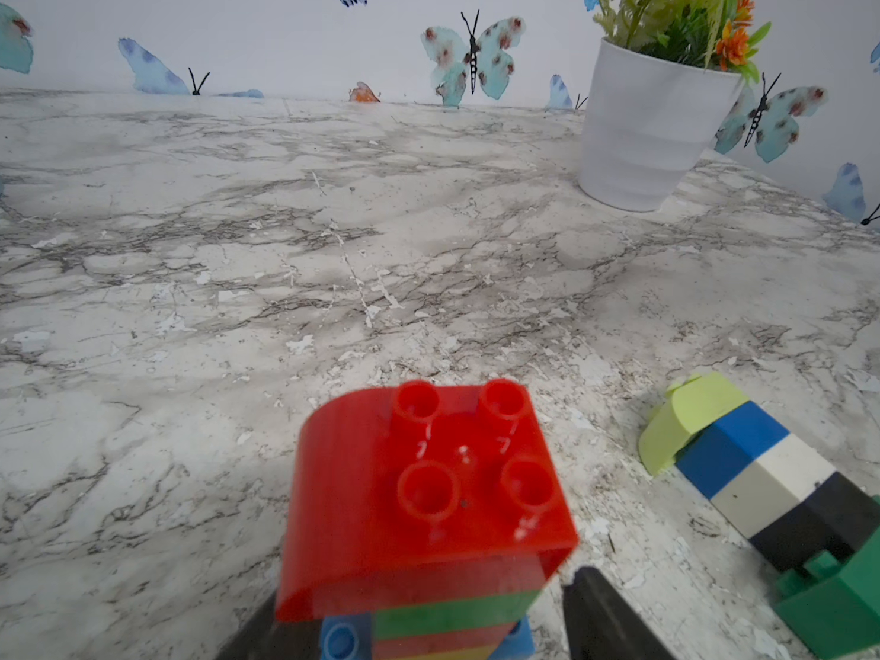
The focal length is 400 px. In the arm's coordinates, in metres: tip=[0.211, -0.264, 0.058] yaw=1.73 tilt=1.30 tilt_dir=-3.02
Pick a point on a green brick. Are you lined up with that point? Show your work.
Green brick: at (848, 606)
Spot straight below the gripper: (441, 581)
Offset right in the image ~ 0.140 m
Offset up in the image ~ 0.009 m (measured in the arm's xy plane; from this camera angle, the point appears below the landing spot)
Image right, in the arm's axes = (cos(yaw), sin(yaw)) = (cos(1.73), sin(1.73)) = (-0.159, 0.987)
Image up, in the arm's axes = (-sin(yaw), cos(yaw)) = (-0.987, -0.159)
Move = offset right * image right + offset up * image up = 0.140 * (-0.159, 0.987) + 0.009 * (-0.987, -0.159) = (-0.031, 0.137) m
Target = tip + move = (0.211, -0.264) + (-0.031, 0.137) = (0.180, -0.127) m
Distance to move = sqrt((-0.031)**2 + 0.137**2) = 0.140 m
Lined up (within 0.02 m)? 0.140 >= 0.02, so no
